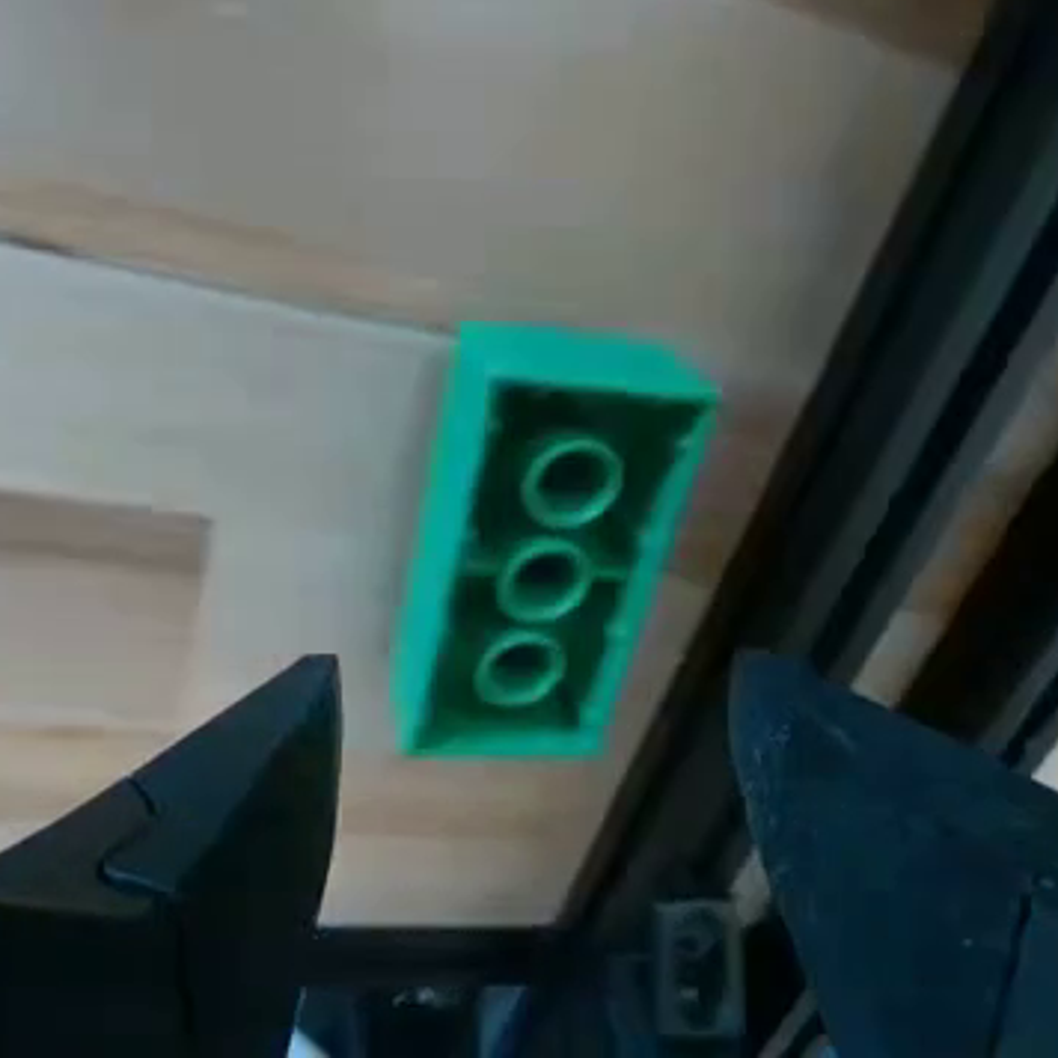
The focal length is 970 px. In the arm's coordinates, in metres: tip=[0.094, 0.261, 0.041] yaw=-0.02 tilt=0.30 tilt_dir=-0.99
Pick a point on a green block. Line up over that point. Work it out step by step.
Green block: at (542, 545)
Going straight down, the gripper lands at: (499, 544)
Offset right in the picture ≈ 0.006 m
Offset up in the picture ≈ 0.000 m
Picture right, in the arm's axes = (cos(yaw), sin(yaw)) = (cos(-0.02), sin(-0.02)) = (1.000, -0.020)
Picture up, in the arm's axes = (-sin(yaw), cos(yaw)) = (0.020, 1.000)
Move = offset right × picture right + offset up × picture up = 0.006 × (1.000, -0.020) + 0.000 × (0.020, 1.000) = (0.006, 0.000) m
Target = tip + move = (0.094, 0.261) + (0.006, 0.000) = (0.100, 0.261) m
Distance to move = √(0.006² + 0.000²) = 0.006 m
Lined up before moving (within 0.02 m)? 0.006 < 0.02, so yes
